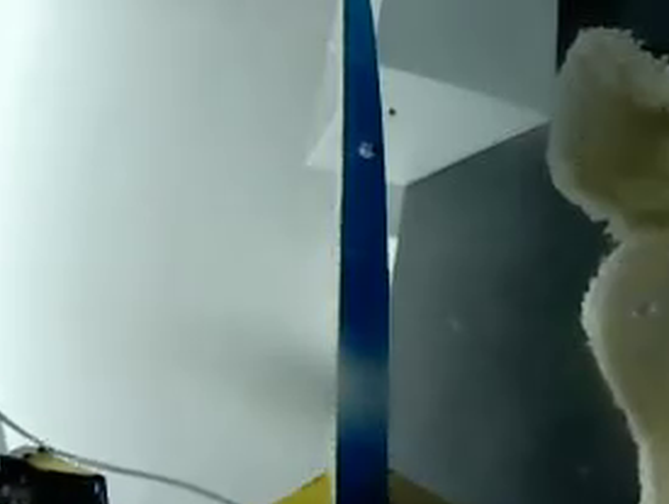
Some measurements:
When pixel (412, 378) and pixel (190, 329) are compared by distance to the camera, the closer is pixel (412, 378).
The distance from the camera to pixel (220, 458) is 1.6 m.
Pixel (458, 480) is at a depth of 0.4 m.
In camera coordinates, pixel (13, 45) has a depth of 1.4 m.
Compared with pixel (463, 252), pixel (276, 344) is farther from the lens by 1.1 m.
